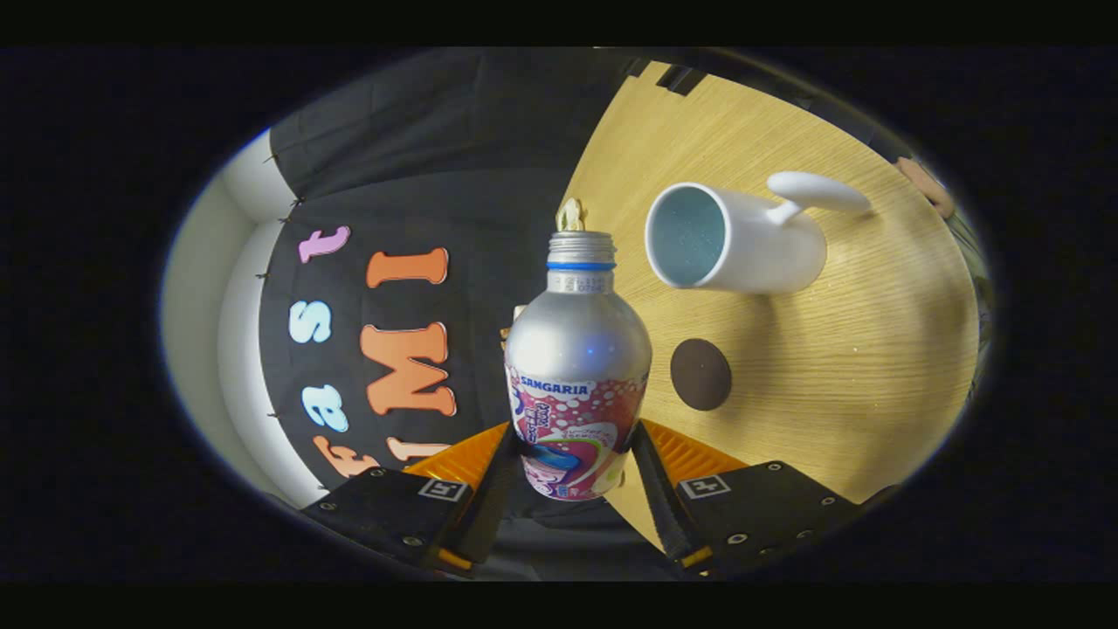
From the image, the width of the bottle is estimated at 5.6cm.
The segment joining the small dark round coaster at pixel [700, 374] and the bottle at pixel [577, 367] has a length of 16.6cm.
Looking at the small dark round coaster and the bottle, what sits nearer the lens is the bottle.
